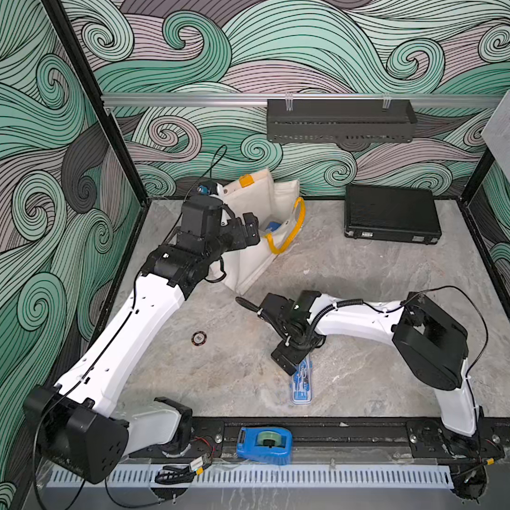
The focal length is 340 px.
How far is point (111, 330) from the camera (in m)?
0.447
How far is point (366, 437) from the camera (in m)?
0.759
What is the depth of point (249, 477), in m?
0.710
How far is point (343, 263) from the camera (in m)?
1.057
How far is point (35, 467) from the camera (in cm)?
71.9
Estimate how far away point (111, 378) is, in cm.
41.1
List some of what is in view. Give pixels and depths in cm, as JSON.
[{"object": "black poker chip", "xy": [199, 338], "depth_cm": 90.0}, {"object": "black ribbed hard case", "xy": [370, 205], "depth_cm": 113.1}]
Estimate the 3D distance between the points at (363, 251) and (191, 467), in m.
0.721
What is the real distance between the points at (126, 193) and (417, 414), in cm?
108.8
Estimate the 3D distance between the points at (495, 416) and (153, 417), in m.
0.744
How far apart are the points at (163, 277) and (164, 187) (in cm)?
82.8
